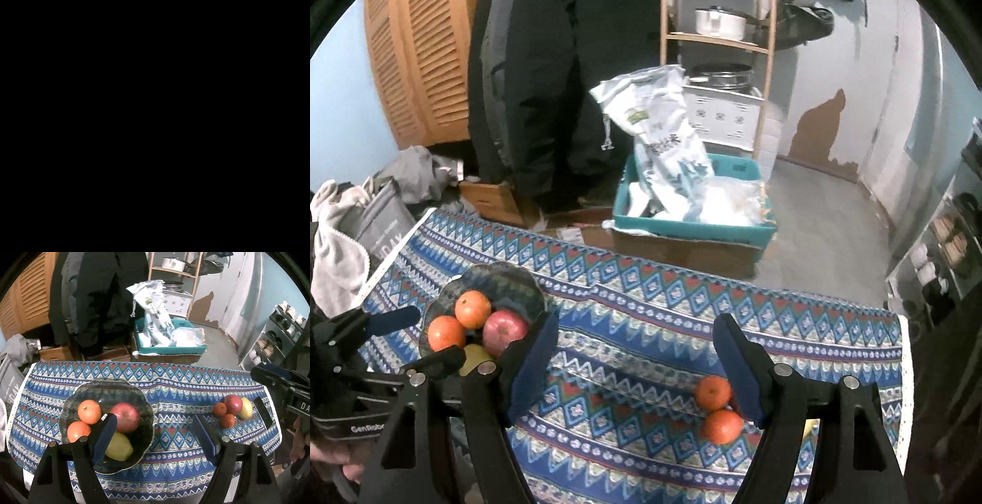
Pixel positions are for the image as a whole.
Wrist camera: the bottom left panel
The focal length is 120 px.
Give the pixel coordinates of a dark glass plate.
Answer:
(136, 391)

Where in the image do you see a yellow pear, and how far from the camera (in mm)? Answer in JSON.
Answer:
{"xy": [119, 449], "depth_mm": 203}

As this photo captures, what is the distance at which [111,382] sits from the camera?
0.309 meters

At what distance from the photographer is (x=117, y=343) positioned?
744mm

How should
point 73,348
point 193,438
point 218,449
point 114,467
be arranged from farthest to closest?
point 73,348 → point 193,438 → point 114,467 → point 218,449

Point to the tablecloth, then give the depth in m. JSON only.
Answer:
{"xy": [174, 376], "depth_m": 0.375}

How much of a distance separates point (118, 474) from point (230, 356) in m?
1.510

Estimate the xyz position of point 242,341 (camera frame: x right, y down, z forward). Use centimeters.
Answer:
(112.7, -53.5, 115.2)

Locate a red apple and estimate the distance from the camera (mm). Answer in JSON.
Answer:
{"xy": [233, 404], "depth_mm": 302}

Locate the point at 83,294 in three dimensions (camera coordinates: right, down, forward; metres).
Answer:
(-0.274, -0.343, 0.301)

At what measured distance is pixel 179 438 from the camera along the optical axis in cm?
26.2

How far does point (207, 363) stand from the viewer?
1.038 metres

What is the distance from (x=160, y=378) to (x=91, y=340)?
0.392m

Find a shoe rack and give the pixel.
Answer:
(281, 337)

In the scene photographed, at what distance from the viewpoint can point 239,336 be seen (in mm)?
1298

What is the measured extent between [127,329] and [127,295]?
0.194m

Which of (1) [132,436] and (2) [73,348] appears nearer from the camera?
(1) [132,436]

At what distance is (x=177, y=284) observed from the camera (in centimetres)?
60.4

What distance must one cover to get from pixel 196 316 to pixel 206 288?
0.482m

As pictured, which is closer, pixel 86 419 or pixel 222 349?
pixel 86 419

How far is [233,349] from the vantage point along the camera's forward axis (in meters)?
1.329

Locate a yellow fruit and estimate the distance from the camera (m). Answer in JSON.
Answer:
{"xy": [246, 411], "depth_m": 0.301}

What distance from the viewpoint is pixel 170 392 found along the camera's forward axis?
335 millimetres
